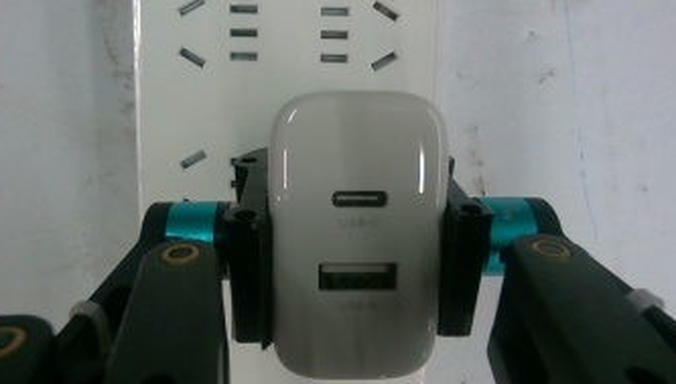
1. Between the white USB charger seen at x=354, y=259 and pixel x=106, y=80, how far is it? [mm] Reply in plain English.
The distance is about 124 mm.
2. Pick the farther one: pixel x=386, y=238 or pixel x=530, y=161. Reply in plain English.
Pixel x=530, y=161 sits farther back.
3. closer one? pixel x=262, y=72 / the white USB charger seen at x=354, y=259
Reply in plain English.
The white USB charger seen at x=354, y=259.
4. Depth reading at pixel x=232, y=163? [mm] Reply in plain English.
Roughly 125 mm from the viewpoint.
5. Tell me the distance from the viewpoint to pixel x=423, y=47. [mm] Reply in plain English.
128 mm.
6. Where along the depth axis is pixel x=106, y=80, counting from the camera? [mm] Reply in plain English.
Depth: 146 mm.
7. What distance is pixel x=238, y=303 from the camera at? [mm] Reply in plain English.
Roughly 69 mm.
